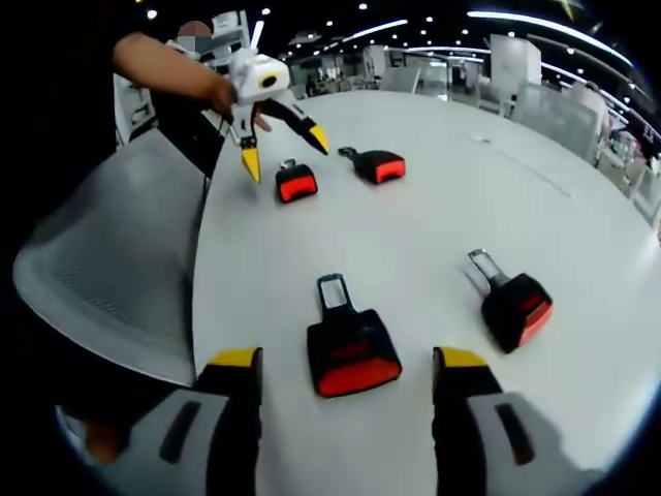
Q1. Answer this for the image: pixel (293, 67) closer to the camera than pixel (167, 185)?
[A] No [B] Yes
A1. [A] No

Q2. distance from camera to pixel (425, 296)?
[A] 0.154 meters [B] 0.243 meters
A2. [A] 0.154 meters

Q3. I'm trying to figure out how much farther back pixel (353, 184) is than pixel (297, 228). Any idea?
[A] 0.028 meters [B] 0.049 meters
A3. [B] 0.049 meters

Q4. how far away is pixel (370, 355) from the camera in this shot
[A] 0.106 meters [B] 0.012 meters [C] 0.052 meters [D] 0.025 meters
A4. [A] 0.106 meters

